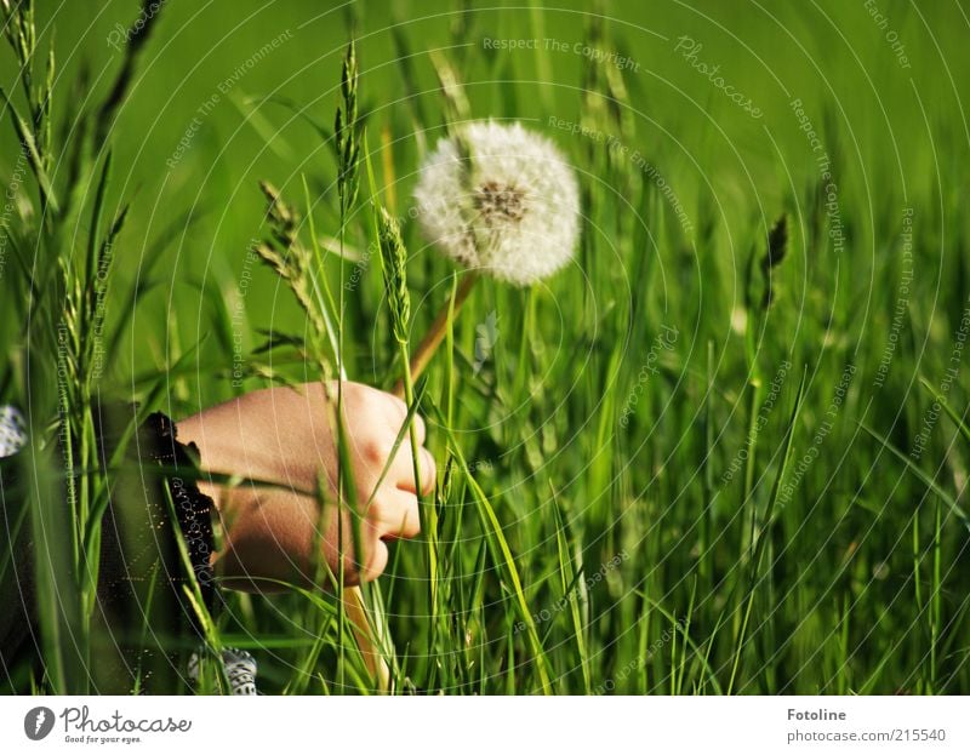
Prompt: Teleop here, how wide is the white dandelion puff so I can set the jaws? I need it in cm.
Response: 4.6 cm

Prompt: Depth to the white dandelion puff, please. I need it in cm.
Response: 44.5 cm

